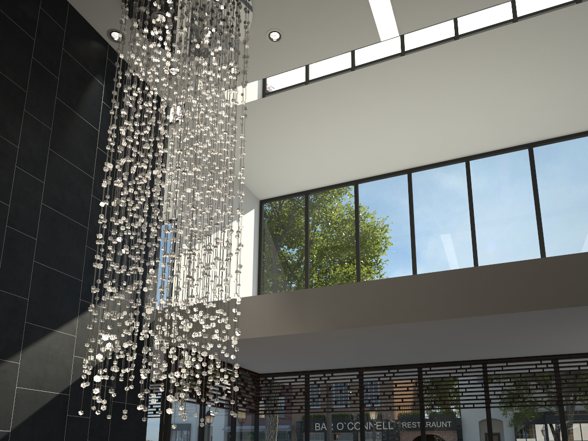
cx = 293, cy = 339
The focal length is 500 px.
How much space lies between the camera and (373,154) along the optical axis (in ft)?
24.5

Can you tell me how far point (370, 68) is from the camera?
5.82 metres

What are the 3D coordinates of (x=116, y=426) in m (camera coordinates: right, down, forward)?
(-1.83, 0.90, 5.10)

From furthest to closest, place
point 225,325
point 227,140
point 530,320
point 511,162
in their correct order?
point 511,162, point 530,320, point 227,140, point 225,325

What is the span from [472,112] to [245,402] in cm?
518

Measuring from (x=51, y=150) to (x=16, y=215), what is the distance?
32.5 inches

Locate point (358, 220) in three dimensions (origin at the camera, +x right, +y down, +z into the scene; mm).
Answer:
(1031, -1911, 7976)

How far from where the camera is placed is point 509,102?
6.36 meters

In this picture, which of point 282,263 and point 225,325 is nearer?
point 225,325

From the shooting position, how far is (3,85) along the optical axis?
422 cm

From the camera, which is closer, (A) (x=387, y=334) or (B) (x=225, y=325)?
(B) (x=225, y=325)

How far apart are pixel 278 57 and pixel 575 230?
4.47 meters

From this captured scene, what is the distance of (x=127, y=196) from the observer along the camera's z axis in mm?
5565

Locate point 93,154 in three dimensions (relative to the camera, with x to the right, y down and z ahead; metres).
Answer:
(-2.08, -1.92, 5.13)

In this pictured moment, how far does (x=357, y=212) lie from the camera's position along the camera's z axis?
26.3 ft

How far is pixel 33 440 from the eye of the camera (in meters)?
4.19

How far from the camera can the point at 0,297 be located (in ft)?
13.2

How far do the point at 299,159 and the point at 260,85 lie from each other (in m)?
1.64

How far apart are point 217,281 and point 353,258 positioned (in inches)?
87.2

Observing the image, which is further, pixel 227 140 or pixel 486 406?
pixel 486 406

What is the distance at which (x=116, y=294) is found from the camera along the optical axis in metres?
3.71

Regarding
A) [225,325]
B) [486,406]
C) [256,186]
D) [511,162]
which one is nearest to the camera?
[225,325]

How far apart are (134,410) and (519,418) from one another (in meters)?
4.81
